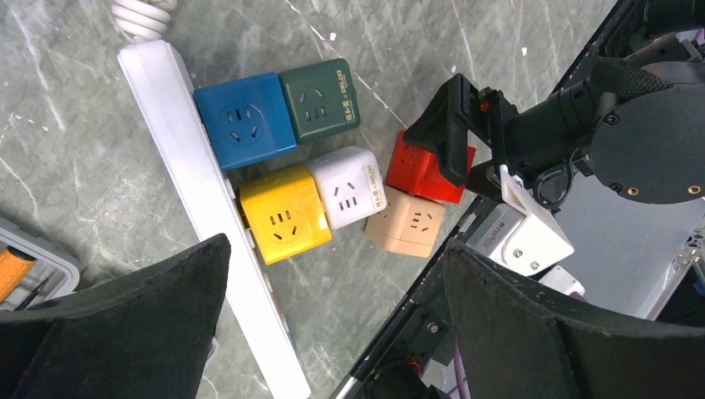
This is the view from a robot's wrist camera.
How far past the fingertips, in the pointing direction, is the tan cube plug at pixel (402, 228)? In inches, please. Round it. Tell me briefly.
Still 5 inches.
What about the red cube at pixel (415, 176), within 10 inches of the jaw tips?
Yes
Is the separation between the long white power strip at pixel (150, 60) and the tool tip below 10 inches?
Yes
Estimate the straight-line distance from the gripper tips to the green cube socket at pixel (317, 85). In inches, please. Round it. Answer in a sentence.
Distance is 7 inches.
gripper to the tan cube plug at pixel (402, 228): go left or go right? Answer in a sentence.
I'd say right.
